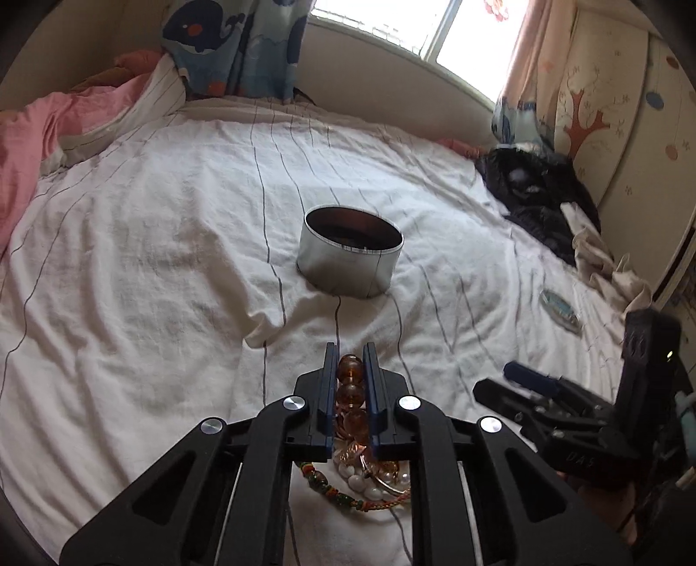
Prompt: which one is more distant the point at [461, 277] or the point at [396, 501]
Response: the point at [461, 277]

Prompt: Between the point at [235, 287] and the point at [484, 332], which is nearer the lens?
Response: the point at [235, 287]

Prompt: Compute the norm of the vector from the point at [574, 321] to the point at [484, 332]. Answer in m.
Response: 0.232m

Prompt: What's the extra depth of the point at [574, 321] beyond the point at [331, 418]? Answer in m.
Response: 0.241m

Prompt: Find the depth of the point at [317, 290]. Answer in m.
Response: 0.216m

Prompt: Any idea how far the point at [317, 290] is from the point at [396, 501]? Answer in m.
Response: 0.163m

